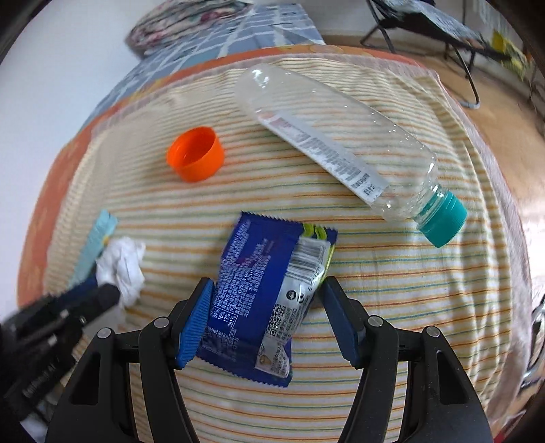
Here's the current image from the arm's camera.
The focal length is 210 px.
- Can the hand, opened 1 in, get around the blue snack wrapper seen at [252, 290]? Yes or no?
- no
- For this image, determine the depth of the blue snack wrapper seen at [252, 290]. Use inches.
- around 4.2 in
